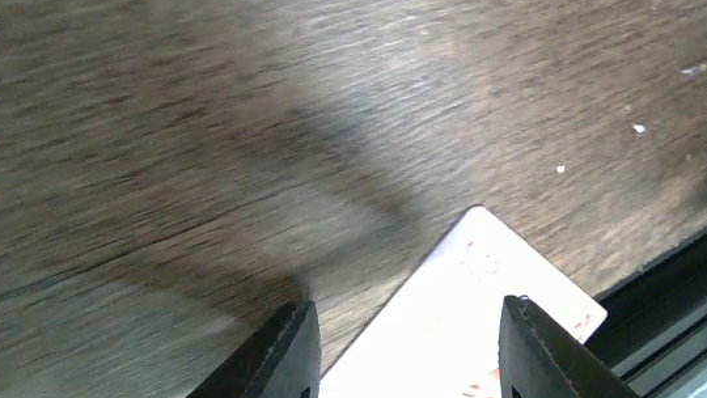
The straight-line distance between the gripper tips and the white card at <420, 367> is 3 cm.
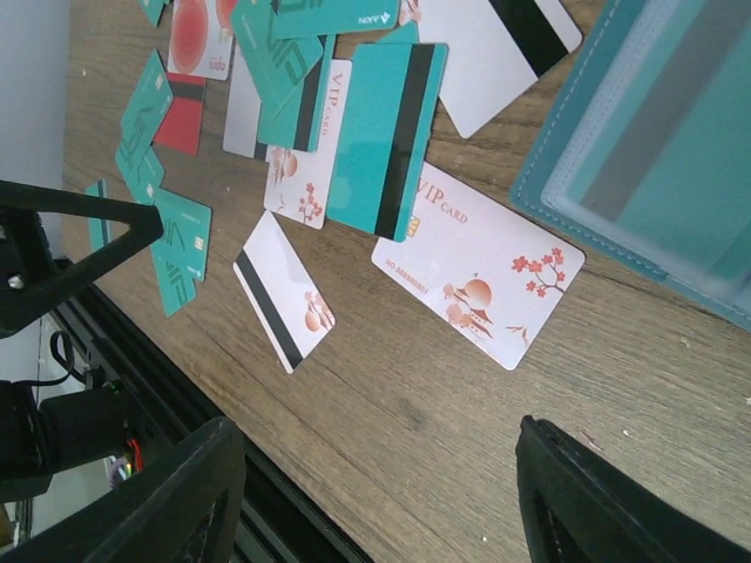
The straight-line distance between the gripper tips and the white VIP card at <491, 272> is 11 cm.
